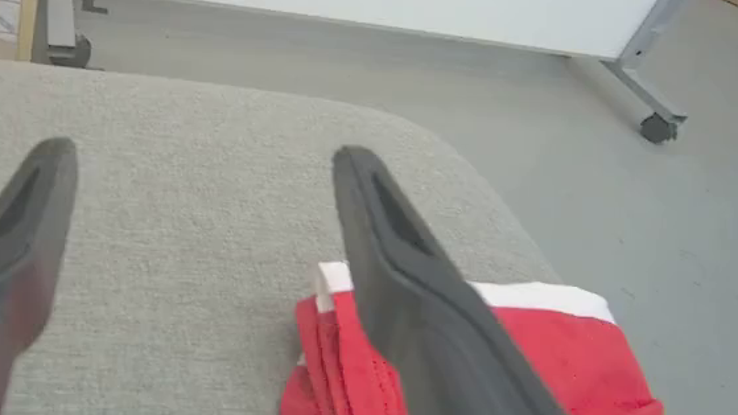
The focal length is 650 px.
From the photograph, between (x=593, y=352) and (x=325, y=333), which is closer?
(x=325, y=333)

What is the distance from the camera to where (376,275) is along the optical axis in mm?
92

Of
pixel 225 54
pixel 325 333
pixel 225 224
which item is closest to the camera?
pixel 325 333

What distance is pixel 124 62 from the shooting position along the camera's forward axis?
3.177 ft

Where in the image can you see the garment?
[577, 406]

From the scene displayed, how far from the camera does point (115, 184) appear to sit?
0.29 meters

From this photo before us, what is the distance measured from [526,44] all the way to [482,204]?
1017 millimetres

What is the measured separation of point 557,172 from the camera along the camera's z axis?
1224 millimetres

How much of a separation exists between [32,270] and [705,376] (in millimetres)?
1050

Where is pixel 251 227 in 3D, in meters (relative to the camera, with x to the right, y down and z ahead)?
(-0.055, 0.011, 0.313)

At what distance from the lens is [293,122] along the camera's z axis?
0.41m

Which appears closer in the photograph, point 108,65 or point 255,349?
point 255,349

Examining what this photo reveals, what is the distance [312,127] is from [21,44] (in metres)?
0.61

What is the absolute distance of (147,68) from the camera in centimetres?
98.1

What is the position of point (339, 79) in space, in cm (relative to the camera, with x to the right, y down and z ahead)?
(-4.9, -22.5, 118.0)

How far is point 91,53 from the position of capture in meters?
0.95

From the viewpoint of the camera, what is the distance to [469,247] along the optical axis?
38.2 centimetres

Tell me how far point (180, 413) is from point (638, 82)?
1.36 metres
